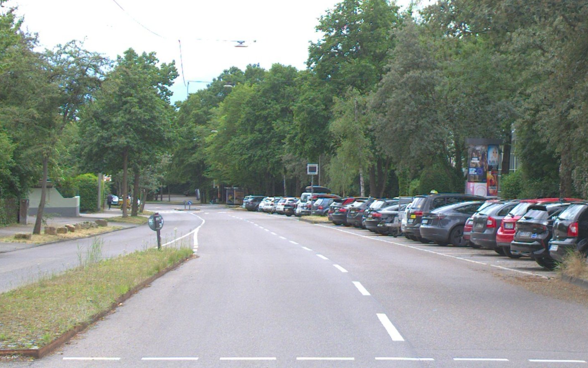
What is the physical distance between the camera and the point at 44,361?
1262 cm

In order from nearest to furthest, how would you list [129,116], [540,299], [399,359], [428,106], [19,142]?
[399,359] < [540,299] < [19,142] < [428,106] < [129,116]

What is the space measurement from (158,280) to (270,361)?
993 cm

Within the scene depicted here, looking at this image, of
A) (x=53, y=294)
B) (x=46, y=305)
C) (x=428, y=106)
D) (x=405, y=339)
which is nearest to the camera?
(x=405, y=339)

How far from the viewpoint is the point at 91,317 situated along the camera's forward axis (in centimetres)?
1561

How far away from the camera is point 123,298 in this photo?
17992 millimetres

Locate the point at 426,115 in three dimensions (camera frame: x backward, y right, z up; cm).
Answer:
(-6577, 612, 313)

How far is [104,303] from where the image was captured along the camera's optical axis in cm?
1702

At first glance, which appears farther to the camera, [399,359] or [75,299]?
[75,299]

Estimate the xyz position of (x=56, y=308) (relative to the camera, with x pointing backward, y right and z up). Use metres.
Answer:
(-16.43, -2.74, -1.43)

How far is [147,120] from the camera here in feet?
261

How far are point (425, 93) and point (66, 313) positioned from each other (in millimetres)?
51344

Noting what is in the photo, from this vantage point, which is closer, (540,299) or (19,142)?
(540,299)

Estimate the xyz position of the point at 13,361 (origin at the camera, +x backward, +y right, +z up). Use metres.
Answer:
(-12.58, -2.47, -1.56)

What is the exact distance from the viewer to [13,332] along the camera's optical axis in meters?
13.8

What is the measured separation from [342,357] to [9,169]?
146 ft

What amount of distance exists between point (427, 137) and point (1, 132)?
2060 cm

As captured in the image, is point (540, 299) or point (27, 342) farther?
point (540, 299)

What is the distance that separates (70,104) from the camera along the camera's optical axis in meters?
47.8

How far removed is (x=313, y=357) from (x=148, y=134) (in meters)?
67.1

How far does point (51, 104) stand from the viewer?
4755 centimetres

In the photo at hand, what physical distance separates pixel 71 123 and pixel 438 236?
43.7 feet

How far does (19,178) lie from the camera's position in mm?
60990
